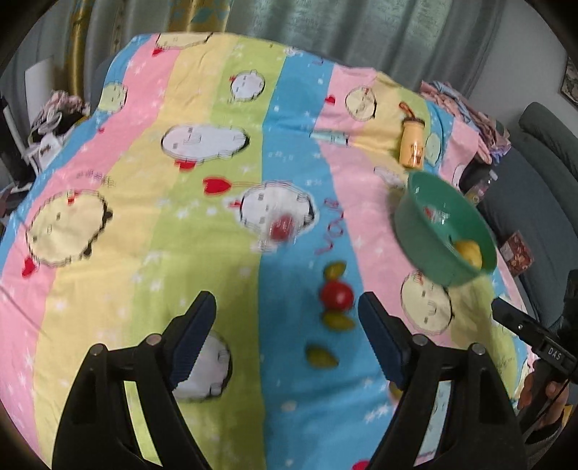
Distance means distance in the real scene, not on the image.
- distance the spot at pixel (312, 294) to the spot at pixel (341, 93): 46.9 centimetres
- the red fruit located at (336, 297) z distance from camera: 20.2 centimetres
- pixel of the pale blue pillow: no pale blue pillow visible
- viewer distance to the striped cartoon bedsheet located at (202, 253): 21.6 centimetres
